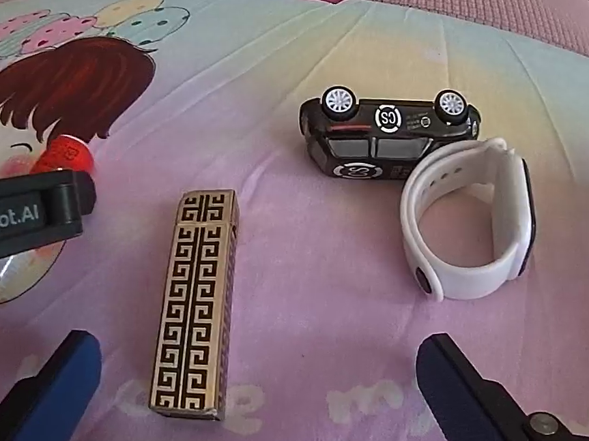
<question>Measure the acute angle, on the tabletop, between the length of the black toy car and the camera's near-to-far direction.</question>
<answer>84°</answer>
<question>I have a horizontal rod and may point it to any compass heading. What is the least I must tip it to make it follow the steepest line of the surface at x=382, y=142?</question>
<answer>51°</answer>
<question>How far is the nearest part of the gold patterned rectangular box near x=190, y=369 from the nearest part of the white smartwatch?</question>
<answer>2.2 in</answer>
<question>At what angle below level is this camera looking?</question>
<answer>55°</answer>
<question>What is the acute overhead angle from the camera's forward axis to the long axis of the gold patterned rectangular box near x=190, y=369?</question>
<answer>2°</answer>
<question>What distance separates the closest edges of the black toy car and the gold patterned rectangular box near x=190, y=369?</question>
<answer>1.3 in</answer>
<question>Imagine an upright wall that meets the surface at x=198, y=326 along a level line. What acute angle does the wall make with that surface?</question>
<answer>88°</answer>
